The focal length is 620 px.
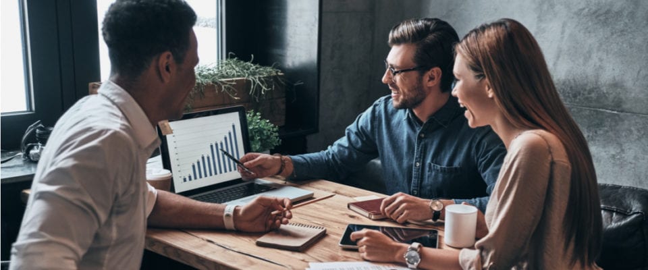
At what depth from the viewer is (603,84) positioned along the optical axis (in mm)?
2791

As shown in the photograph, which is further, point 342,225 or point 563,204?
point 342,225

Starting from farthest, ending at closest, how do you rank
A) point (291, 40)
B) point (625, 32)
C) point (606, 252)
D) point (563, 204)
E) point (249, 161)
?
point (291, 40) → point (625, 32) → point (249, 161) → point (606, 252) → point (563, 204)

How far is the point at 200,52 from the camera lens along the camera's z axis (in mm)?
3111

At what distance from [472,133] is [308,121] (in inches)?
48.9

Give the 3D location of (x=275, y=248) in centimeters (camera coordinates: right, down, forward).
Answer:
(-13, 31, 171)

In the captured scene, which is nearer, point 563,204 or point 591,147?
point 563,204

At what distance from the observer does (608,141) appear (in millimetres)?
2822

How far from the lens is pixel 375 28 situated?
3.57 m

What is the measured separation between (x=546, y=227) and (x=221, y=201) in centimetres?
106

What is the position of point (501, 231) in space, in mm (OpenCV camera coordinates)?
(413, 226, 1454)

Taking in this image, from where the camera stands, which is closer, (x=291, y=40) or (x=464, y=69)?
(x=464, y=69)

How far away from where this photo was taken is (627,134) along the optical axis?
274cm

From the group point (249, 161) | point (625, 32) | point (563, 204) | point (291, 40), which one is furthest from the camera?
point (291, 40)

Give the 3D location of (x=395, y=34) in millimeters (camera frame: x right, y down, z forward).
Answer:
(271, -382, 2377)

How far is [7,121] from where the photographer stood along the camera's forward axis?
2.40 metres

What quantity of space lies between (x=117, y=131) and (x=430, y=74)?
4.71 ft

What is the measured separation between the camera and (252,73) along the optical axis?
3047 mm

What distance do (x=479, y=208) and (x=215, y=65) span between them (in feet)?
5.30

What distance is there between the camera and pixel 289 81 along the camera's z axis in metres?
3.30

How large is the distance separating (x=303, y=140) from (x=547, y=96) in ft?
6.34

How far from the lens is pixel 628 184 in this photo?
109 inches

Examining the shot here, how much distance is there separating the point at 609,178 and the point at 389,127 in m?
1.15
